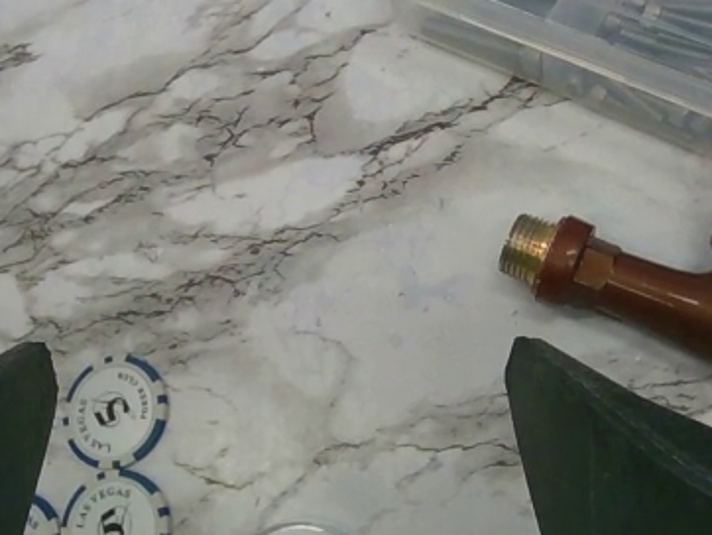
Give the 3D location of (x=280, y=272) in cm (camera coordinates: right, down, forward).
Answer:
(-2.7, 0.2, 27.2)

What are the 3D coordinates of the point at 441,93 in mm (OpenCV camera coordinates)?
(30, -63, 280)

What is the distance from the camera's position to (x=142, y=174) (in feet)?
0.98

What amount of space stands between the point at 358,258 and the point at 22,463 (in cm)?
15.2

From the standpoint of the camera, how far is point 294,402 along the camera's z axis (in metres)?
0.26

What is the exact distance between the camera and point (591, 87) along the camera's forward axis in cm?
25.2

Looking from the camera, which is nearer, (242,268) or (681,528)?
(681,528)

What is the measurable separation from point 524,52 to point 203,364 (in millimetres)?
152

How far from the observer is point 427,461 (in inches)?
9.47

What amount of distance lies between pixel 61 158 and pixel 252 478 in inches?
6.13

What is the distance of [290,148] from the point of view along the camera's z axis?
0.29 metres

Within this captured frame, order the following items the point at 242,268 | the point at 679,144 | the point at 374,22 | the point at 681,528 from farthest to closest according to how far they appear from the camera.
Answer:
the point at 374,22 → the point at 242,268 → the point at 679,144 → the point at 681,528

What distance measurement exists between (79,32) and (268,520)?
0.22 m

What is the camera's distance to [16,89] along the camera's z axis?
329mm

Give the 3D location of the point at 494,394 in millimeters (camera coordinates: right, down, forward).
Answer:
(43, 39, 242)

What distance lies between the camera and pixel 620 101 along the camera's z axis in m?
0.25

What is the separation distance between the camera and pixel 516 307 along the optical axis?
250 millimetres

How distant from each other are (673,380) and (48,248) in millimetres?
228

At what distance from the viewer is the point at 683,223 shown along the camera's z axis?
0.807ft

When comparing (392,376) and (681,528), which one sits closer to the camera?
(681,528)

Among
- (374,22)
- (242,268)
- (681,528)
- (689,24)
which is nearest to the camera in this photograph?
(681,528)

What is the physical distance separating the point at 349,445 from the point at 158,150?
13.9 centimetres

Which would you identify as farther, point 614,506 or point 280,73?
point 280,73
